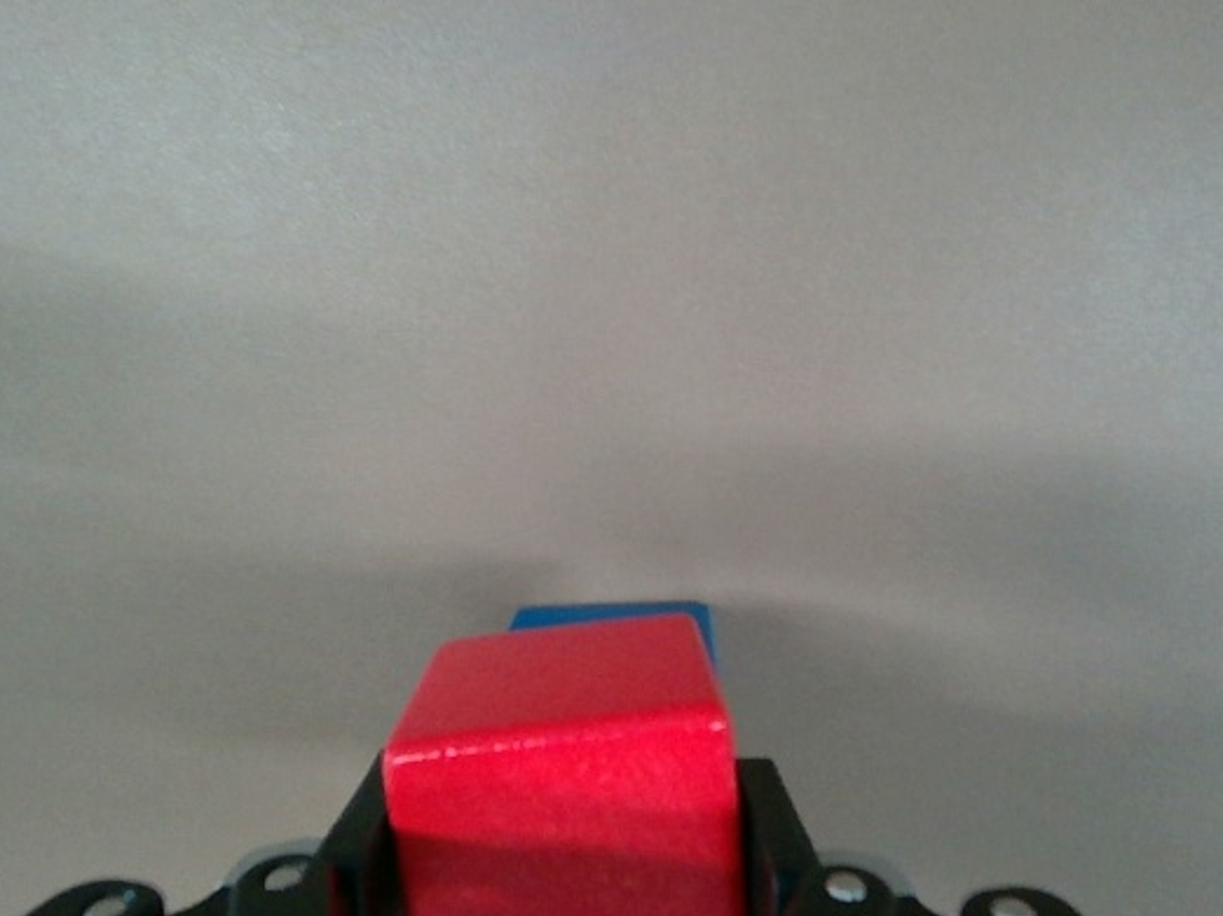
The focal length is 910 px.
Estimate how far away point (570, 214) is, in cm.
21.4
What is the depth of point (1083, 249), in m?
0.213
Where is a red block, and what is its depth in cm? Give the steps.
Position in the image: (561, 760)
Edges: (400, 845), (736, 812)
Size in the image = √((736 − 400)² + (845 − 812)²) = 338 px
Real size ≈ 5.0 cm
Distance = focal length × real size / size in the image = 910 × 5.0 / 338 = 13.5 cm
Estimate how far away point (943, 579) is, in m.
0.227
